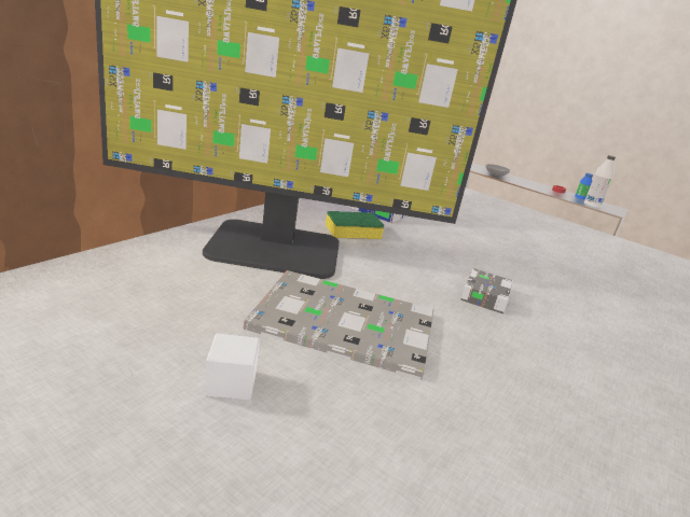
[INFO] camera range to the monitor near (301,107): 0.757 metres.
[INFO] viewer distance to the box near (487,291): 0.789 metres.
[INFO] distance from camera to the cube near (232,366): 0.501 metres.
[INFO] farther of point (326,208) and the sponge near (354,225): Point (326,208).
